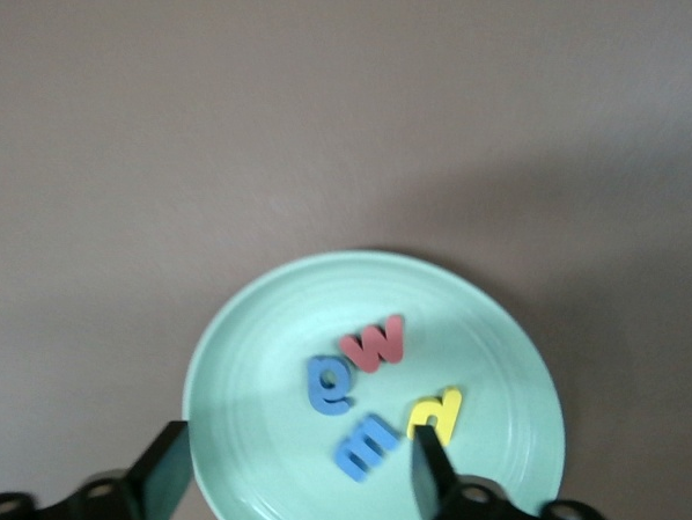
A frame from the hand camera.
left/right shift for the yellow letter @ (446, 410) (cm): 7.2 right
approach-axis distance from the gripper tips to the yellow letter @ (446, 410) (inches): 2.9
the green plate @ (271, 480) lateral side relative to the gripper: left
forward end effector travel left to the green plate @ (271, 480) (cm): 9.9
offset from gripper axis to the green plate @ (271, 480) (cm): 2.5 left, 6.5 down
